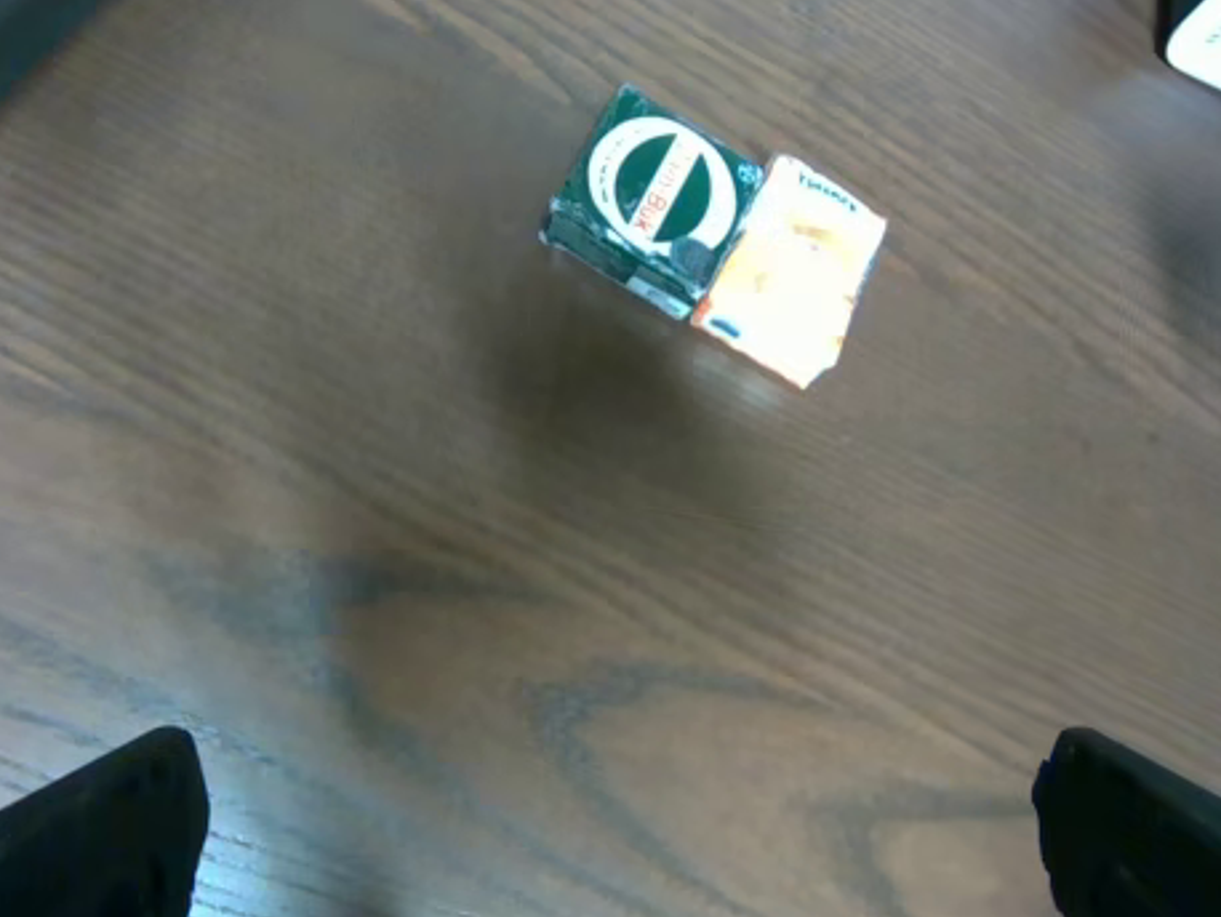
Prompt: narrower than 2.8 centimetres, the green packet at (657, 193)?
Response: no

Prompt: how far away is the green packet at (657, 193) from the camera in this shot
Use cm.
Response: 30.7 centimetres

